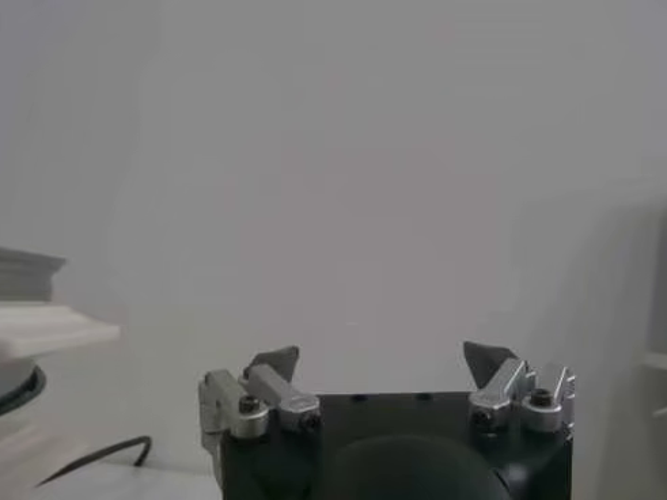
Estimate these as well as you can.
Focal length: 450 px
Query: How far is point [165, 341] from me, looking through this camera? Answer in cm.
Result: About 55.1 centimeters.
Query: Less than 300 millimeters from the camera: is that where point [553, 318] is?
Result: No.
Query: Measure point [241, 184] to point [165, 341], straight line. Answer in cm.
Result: About 21.3 centimeters.
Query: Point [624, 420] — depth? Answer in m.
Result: About 0.602 meters.
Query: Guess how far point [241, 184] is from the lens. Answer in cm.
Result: About 58.1 centimeters.
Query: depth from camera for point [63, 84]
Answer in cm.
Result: About 57.1 centimeters.
